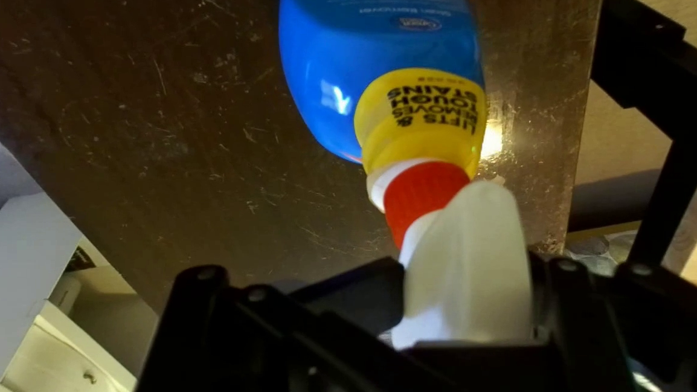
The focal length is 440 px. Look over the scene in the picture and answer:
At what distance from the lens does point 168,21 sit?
0.304 m

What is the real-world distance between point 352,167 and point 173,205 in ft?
0.560

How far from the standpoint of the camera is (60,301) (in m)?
1.340

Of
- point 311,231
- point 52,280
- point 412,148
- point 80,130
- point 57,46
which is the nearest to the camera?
point 412,148

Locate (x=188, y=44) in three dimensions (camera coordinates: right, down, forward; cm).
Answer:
(-11.5, -10.8, 31.6)

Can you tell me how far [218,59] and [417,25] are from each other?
18.0 centimetres

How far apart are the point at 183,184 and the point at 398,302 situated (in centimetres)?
33.9

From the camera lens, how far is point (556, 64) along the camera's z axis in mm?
344

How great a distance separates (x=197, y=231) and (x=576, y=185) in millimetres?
1307

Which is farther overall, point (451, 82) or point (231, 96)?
point (231, 96)

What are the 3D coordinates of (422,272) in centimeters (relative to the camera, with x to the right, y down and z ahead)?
(2.1, 2.2, 12.8)

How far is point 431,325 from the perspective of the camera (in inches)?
4.72

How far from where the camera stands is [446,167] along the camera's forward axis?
0.517ft

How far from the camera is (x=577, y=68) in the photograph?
1.142 ft

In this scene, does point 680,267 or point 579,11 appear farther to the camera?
point 680,267

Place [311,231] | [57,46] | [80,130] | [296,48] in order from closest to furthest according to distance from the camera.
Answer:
[296,48]
[57,46]
[80,130]
[311,231]

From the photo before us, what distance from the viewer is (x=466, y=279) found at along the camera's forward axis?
11.5cm

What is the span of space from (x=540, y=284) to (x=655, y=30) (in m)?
0.534

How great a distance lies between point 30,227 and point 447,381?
4.772 feet

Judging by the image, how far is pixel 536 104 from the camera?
368mm

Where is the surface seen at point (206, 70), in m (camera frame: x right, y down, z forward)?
(-0.106, -0.094, 0.329)

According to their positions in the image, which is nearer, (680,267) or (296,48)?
(296,48)

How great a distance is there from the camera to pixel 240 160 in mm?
385
